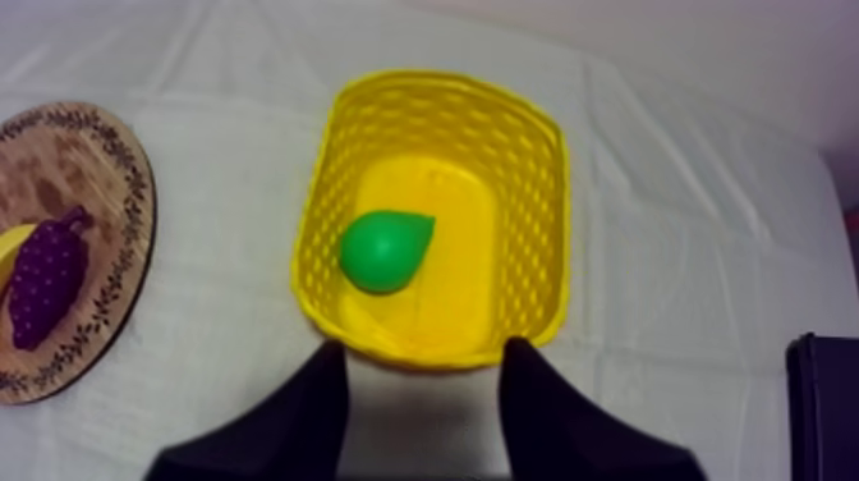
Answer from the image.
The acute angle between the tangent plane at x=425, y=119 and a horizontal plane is 85°.
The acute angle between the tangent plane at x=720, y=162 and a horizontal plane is 0°.
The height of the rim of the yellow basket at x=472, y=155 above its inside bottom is 9.9 cm.
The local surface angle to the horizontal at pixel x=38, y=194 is 0°.
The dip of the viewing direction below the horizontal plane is 65°.
